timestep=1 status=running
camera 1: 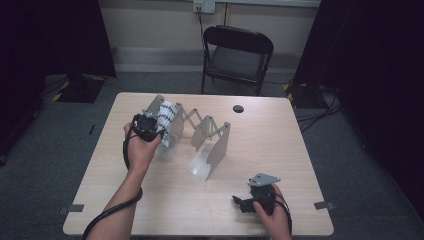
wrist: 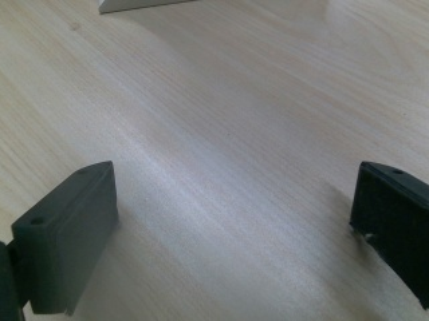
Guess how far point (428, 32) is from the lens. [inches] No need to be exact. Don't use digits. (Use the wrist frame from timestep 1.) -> six inches
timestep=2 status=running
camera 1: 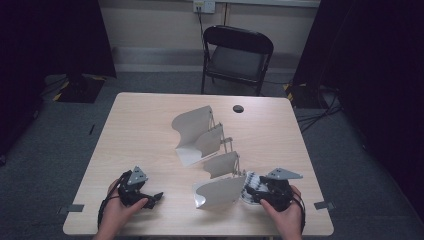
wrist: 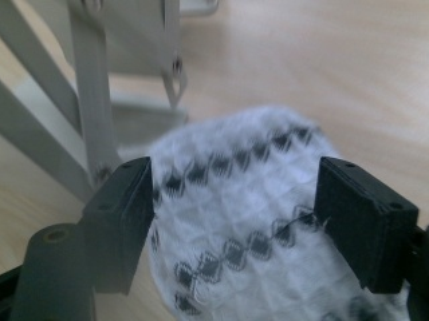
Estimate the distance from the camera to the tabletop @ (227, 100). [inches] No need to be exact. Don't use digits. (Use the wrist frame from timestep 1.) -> five inches
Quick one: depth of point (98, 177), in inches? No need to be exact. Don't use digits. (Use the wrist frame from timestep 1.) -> three inches
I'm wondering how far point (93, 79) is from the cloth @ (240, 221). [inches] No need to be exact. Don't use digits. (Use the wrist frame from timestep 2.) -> three inches
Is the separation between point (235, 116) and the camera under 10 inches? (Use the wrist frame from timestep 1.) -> yes
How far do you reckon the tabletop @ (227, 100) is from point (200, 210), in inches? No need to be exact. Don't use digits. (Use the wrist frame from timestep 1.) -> two inches
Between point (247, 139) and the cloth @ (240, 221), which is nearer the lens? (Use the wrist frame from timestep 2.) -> the cloth @ (240, 221)
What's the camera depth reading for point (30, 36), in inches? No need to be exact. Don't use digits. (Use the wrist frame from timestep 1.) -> six inches
